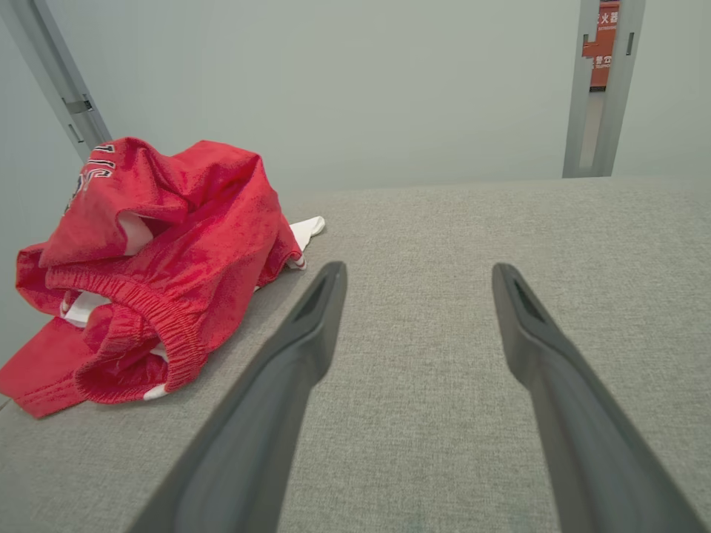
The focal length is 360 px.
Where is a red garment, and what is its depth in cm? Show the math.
Pixel: (150, 267)
Endpoints: (64, 213), (211, 353)
Span in the image = √((211 - 64)² + (353 - 213)²) = 203 px
Actual span ≈ 13.4 cm
Distance = focal length · actual span / span in the image = 360 · 13.4 / 203 = 23.8 cm
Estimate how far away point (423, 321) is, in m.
0.253
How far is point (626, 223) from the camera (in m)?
0.323
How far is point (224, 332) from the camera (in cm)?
24.7
